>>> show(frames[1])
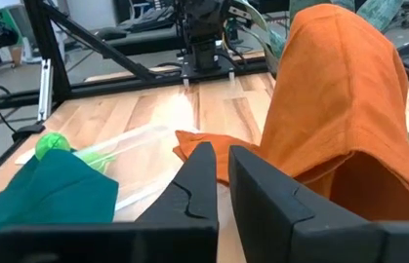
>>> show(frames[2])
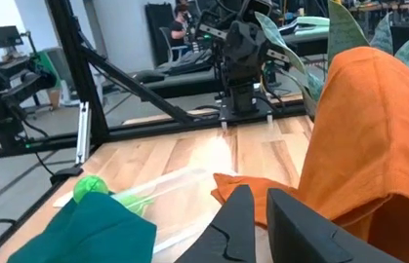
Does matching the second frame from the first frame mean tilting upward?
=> yes
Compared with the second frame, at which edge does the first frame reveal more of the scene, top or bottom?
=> bottom
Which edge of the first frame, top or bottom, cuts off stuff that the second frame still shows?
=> top
